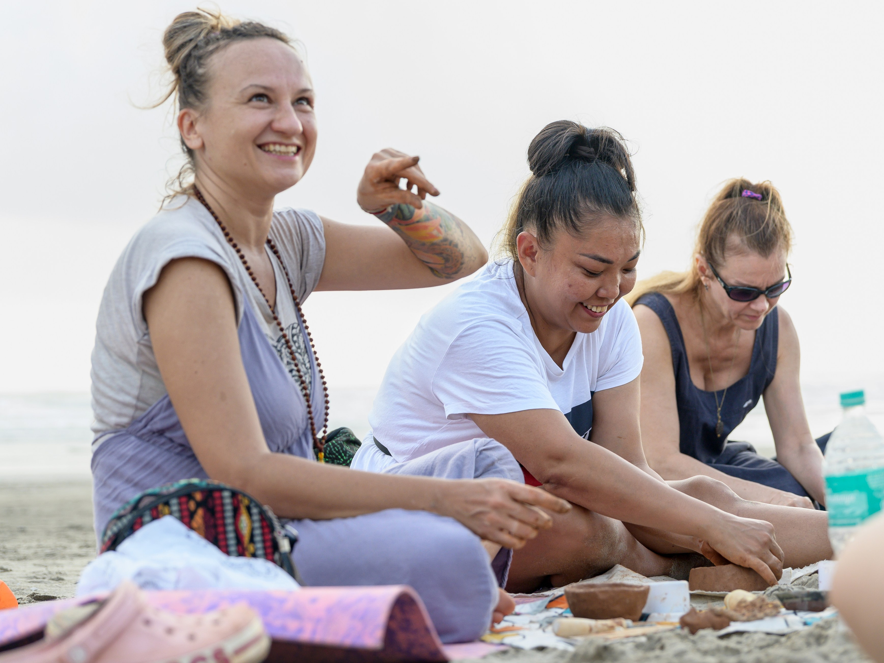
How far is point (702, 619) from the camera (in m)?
2.415
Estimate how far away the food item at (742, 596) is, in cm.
262.0
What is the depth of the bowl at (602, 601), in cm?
260.0
